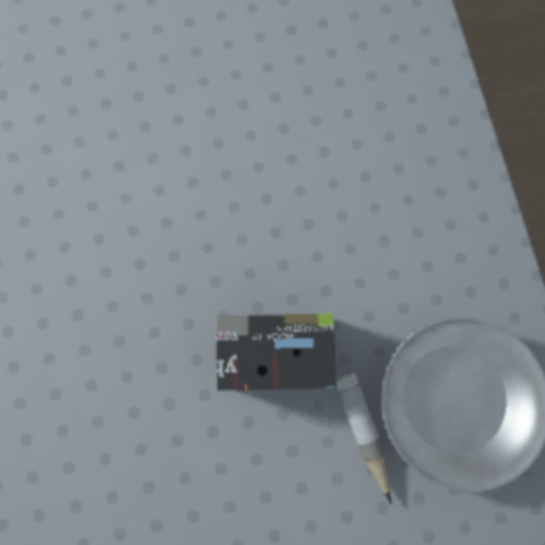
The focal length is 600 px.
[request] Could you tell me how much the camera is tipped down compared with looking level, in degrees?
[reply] 83°
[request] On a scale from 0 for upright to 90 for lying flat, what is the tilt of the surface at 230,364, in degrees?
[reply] 90°
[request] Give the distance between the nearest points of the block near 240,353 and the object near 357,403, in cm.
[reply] 0.4 cm
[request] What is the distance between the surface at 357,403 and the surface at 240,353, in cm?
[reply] 9.5 cm
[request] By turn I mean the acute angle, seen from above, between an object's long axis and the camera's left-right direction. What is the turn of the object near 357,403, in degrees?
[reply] 70°
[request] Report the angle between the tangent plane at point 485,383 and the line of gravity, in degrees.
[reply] 90°
